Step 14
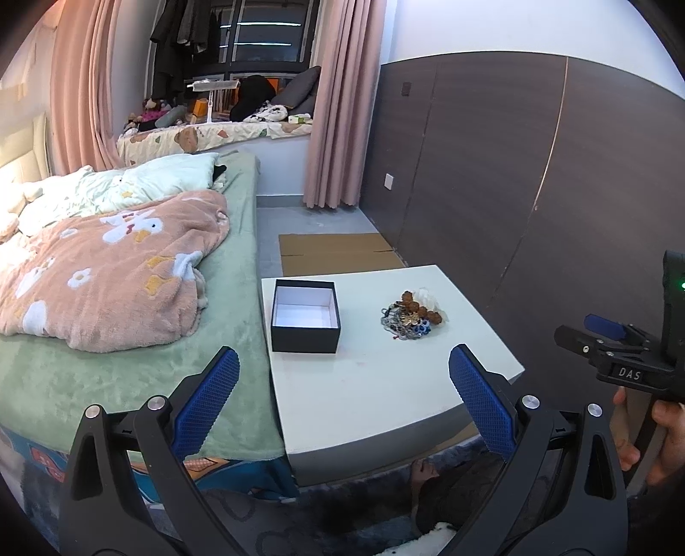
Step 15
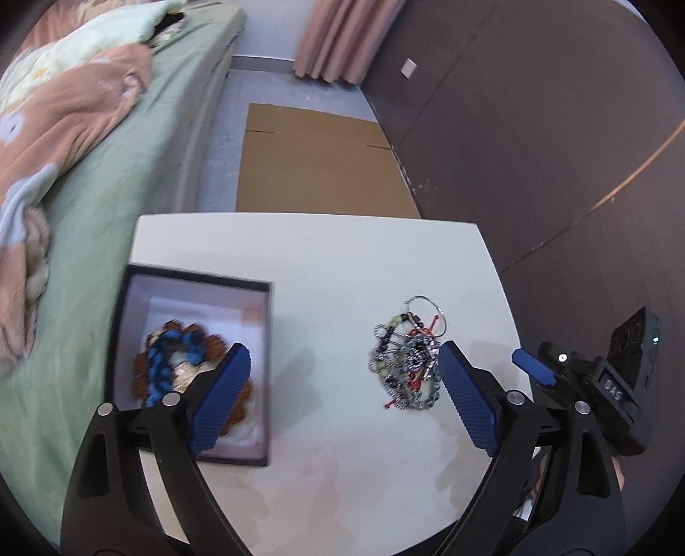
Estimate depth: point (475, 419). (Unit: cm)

7.3 cm from the camera.

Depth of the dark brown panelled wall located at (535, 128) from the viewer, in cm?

50.3 cm, roughly.

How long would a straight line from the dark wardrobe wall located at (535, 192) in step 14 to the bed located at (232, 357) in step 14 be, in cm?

Roughly 92.7 cm in a straight line.

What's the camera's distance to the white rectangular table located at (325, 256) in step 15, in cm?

Close to 25.8 cm.

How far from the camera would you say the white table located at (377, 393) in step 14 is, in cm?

36.4 cm from the camera.

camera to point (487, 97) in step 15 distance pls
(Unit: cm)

Estimated at 63.3 cm.

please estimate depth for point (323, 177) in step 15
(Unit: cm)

About 93.5 cm from the camera.

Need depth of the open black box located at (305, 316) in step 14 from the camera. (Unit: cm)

47.6 cm.

